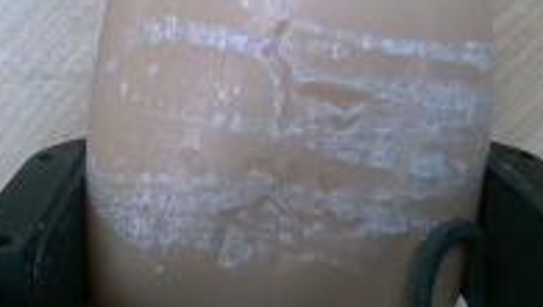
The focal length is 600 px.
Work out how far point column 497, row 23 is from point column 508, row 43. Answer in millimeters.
4 mm
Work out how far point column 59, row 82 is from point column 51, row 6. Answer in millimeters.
14 mm
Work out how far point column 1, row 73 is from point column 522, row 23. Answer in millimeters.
96 mm
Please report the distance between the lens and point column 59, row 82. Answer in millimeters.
108 mm
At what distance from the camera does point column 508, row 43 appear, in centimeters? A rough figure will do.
12 cm
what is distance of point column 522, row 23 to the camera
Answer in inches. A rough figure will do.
5 in
